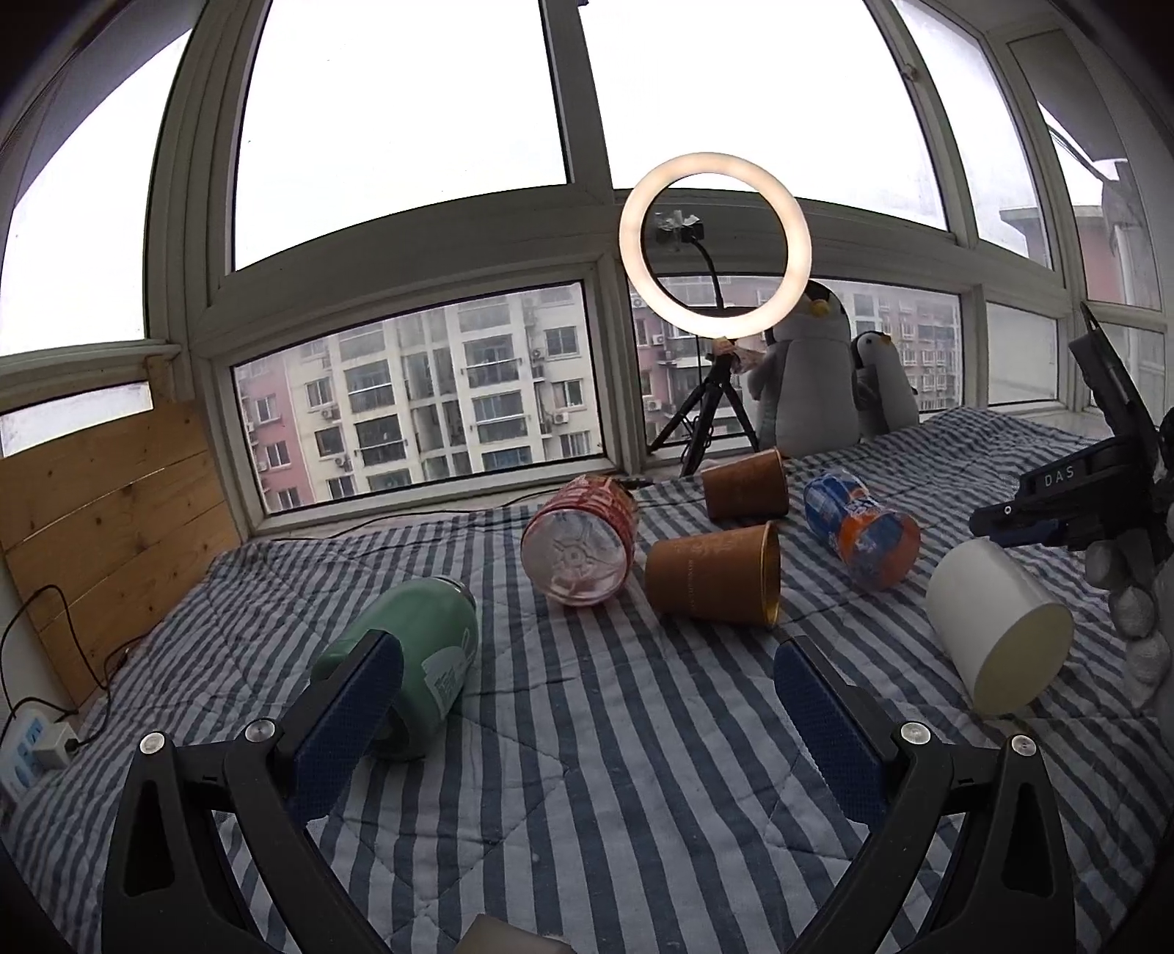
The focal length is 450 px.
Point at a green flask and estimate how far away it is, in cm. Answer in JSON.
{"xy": [430, 614], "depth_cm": 24.0}
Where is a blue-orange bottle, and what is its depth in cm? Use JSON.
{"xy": [878, 541], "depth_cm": 27.3}
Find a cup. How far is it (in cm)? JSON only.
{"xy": [723, 577], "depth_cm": 26.3}
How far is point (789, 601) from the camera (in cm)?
29.9
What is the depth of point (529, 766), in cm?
19.7
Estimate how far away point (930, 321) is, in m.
0.73
